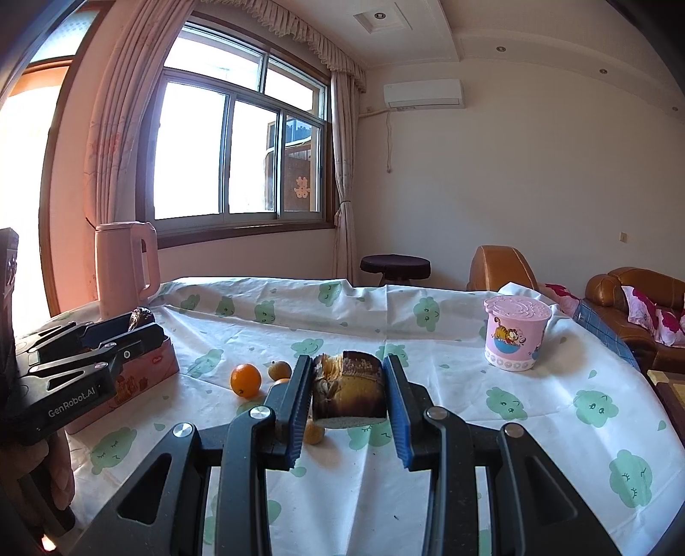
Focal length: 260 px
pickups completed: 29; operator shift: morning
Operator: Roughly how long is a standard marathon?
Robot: About 42 kilometres
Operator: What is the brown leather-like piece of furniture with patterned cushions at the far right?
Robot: A sofa
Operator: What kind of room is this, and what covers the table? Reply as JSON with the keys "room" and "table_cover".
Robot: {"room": "living room", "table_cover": "white cloth with green cloud-like shapes"}
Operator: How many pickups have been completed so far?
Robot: 29 pickups have been completed so far.
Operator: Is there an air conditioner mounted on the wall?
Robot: Yes, a white air conditioner is mounted high on the wall.
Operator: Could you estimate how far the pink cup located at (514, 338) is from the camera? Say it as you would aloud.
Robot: twenty-nine centimetres
